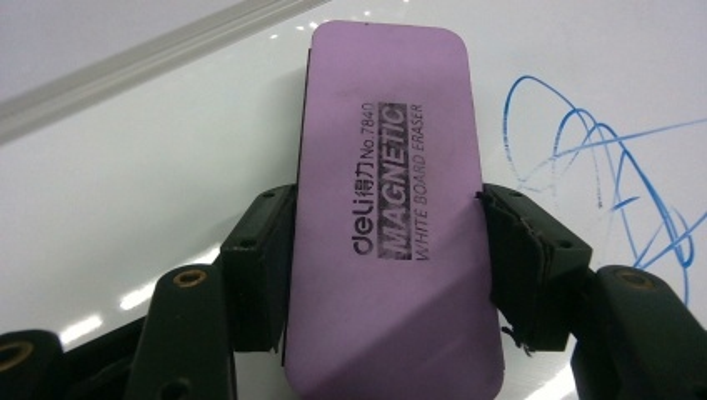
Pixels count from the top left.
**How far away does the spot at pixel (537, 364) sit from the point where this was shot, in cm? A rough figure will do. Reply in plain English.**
The distance from the camera to the spot at pixel (537, 364) is 11 cm.

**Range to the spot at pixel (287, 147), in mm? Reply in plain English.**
The spot at pixel (287, 147) has a depth from the camera of 130 mm.

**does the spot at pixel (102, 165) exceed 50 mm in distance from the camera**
yes

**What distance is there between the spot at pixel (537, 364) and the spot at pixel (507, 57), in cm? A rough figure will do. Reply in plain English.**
Between the spot at pixel (537, 364) and the spot at pixel (507, 57), the distance is 12 cm.

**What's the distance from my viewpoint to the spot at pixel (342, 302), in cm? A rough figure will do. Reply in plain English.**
The distance from the camera to the spot at pixel (342, 302) is 8 cm.

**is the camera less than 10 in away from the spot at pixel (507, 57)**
yes

